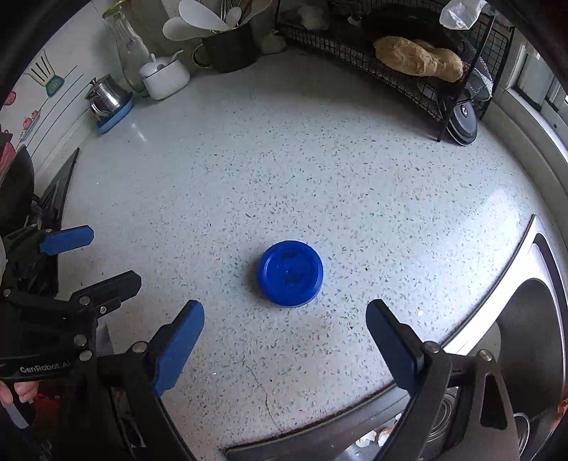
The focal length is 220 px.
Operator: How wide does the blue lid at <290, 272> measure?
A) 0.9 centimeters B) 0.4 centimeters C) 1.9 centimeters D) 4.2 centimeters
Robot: D
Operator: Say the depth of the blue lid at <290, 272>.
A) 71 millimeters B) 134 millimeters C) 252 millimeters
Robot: B
